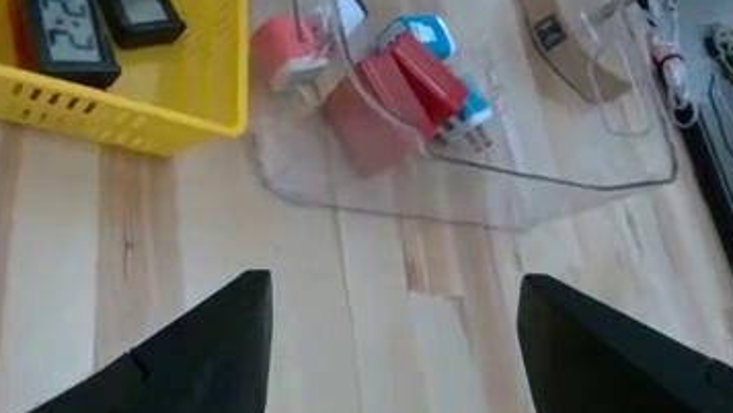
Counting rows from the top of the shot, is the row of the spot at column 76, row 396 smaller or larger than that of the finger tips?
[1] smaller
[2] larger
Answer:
2
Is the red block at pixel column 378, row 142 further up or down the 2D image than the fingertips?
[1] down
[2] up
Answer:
2
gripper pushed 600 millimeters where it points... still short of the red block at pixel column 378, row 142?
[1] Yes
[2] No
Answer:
2
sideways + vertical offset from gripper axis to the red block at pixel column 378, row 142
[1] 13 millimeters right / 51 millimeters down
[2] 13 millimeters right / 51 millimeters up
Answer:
1
